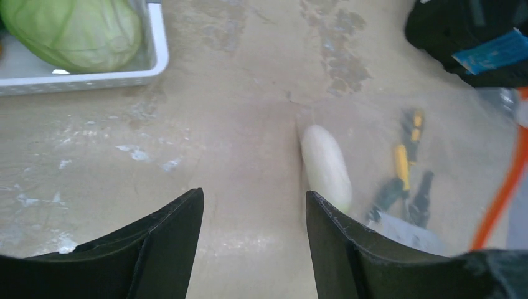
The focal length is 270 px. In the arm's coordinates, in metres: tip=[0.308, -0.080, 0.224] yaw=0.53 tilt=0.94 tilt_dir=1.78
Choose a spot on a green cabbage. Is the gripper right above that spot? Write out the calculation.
Green cabbage: pixel (81, 33)
Where the gripper would land: (196, 174)
Error right in the image ≈ -0.107 m
Error up in the image ≈ 0.120 m
Image right, in the arm's axes = (cos(yaw), sin(yaw)) = (cos(0.53), sin(0.53)) = (0.863, 0.506)
Image up, in the arm's axes = (-sin(yaw), cos(yaw)) = (-0.506, 0.863)
Move = error right · image right + error up · image up = -0.107 · (0.863, 0.506) + 0.120 · (-0.506, 0.863) = (-0.153, 0.049) m
Goal = tip + move = (0.308, -0.080) + (-0.153, 0.049) = (0.155, -0.031) m
Distance to move = √((-0.153)² + 0.049²) = 0.161 m
Lined up (within 0.02 m)? 0.161 ≥ 0.02, so no
